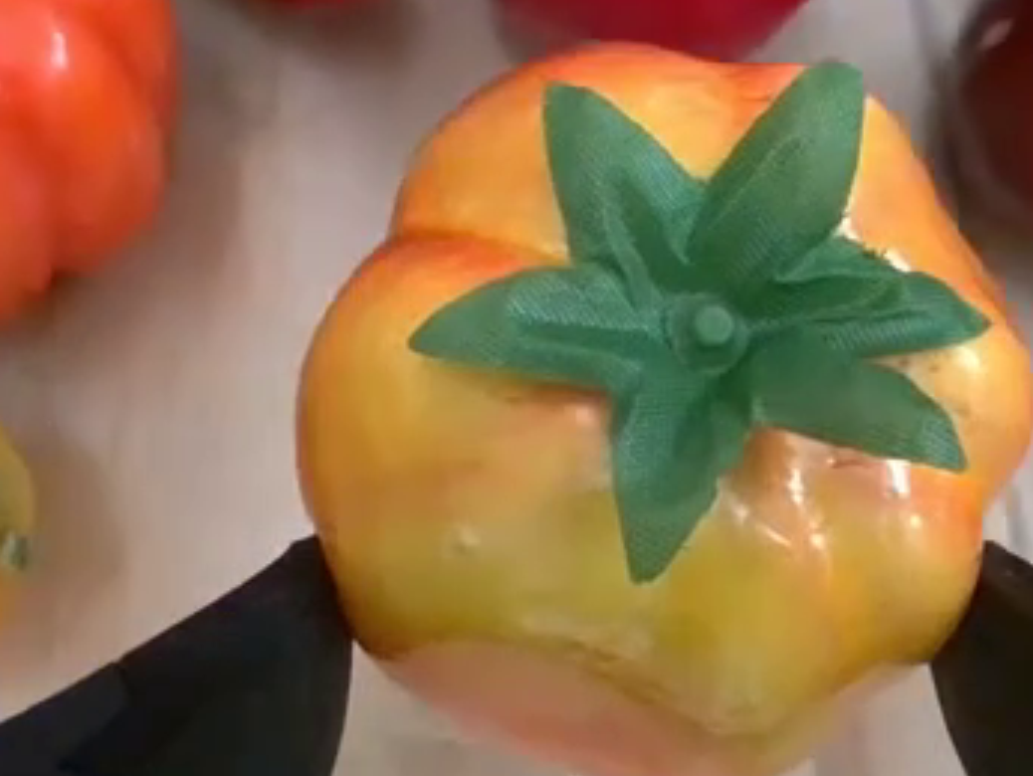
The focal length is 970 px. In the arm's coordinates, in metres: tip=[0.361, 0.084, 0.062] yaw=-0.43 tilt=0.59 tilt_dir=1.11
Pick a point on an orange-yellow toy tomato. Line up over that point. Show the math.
Orange-yellow toy tomato: at (667, 401)
Where the gripper would land: (665, 590)
Gap right in the picture ~ -0.003 m
Gap up in the picture ~ 0.014 m
Picture right, in the arm's axes = (cos(yaw), sin(yaw)) = (cos(-0.43), sin(-0.43)) = (0.909, -0.417)
Picture up, in the arm's axes = (-sin(yaw), cos(yaw)) = (0.417, 0.909)
Move = gap right * picture right + gap up * picture up = -0.003 * (0.909, -0.417) + 0.014 * (0.417, 0.909) = (0.003, 0.014) m
New position = tip + move = (0.361, 0.084) + (0.003, 0.014) = (0.364, 0.098) m
Distance to move = sqrt(0.003**2 + 0.014**2) = 0.014 m
Lined up before moving (within 0.02 m)? 0.014 < 0.02, so yes
